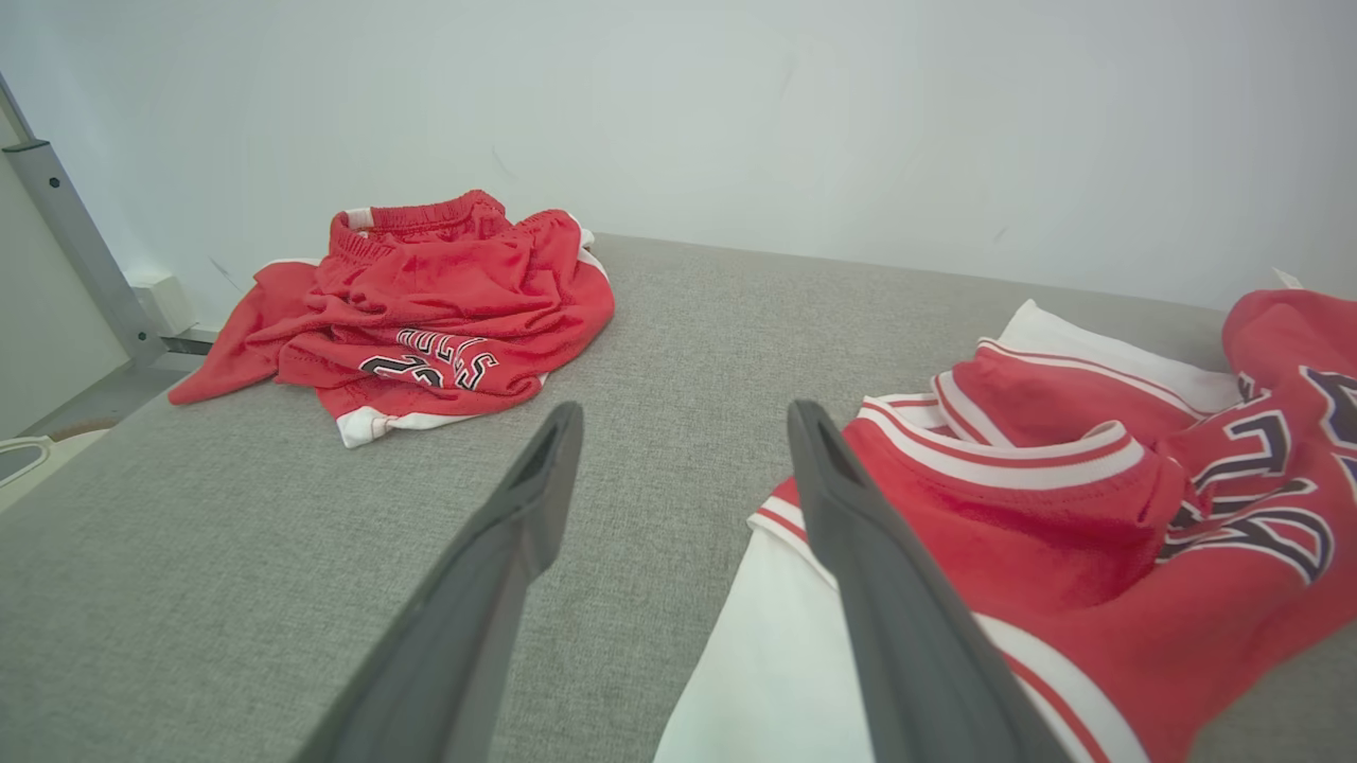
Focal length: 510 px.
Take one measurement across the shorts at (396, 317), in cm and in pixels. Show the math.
Real size ~ 23.1 cm
Opposite edges: (204, 364), (603, 267)
Size in the image = sqrt((603 - 204)**2 + (364 - 267)**2) = 411 px
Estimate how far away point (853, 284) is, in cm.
38.0
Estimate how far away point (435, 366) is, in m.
0.246
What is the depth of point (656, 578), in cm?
18.4
